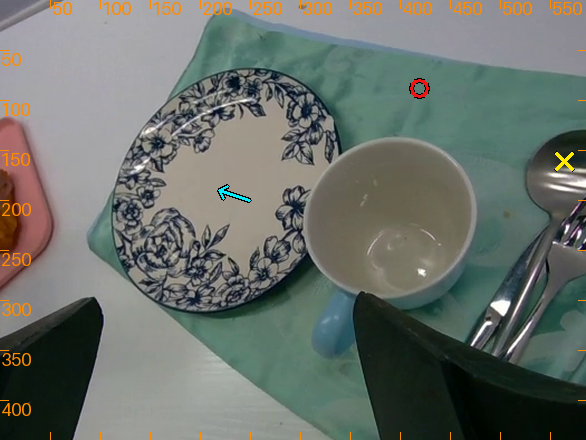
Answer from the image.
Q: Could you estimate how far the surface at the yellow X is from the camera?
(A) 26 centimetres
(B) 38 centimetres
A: (A)
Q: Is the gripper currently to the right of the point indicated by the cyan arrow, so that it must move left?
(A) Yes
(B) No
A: (A)
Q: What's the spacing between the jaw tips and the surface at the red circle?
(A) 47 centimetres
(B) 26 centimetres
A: (B)
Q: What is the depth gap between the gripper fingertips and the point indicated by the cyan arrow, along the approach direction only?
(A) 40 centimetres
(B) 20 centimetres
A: (B)
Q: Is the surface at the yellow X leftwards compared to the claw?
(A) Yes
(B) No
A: (B)
